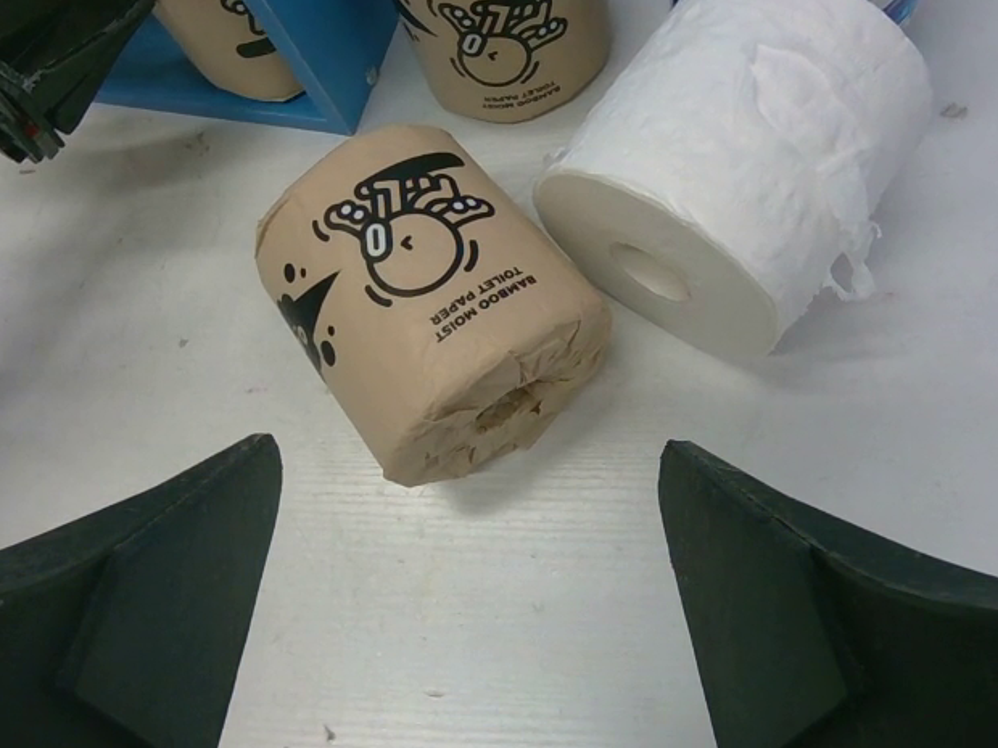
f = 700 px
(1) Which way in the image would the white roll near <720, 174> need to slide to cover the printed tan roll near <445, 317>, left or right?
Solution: Left
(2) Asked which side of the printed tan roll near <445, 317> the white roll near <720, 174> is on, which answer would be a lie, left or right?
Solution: Left
